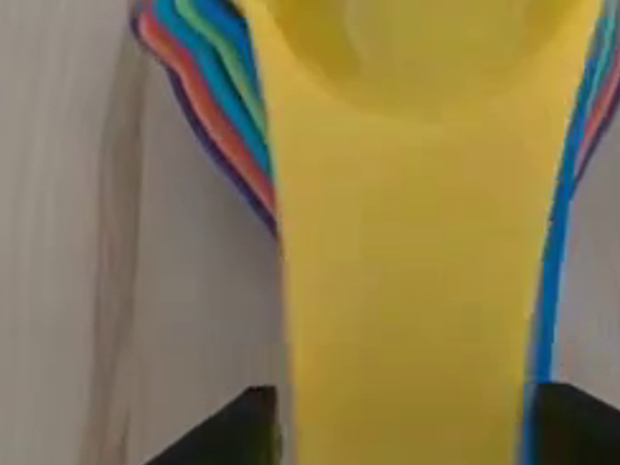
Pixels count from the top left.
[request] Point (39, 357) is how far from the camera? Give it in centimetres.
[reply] around 18.7 centimetres
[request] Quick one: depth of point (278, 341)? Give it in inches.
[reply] around 7.4 inches
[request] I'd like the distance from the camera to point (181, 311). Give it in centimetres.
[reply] around 18.8 centimetres
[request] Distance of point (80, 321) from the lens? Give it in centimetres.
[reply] around 18.8 centimetres
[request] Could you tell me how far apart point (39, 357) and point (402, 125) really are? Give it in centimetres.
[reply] around 11.4 centimetres
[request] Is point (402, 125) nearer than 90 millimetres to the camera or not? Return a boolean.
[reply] false
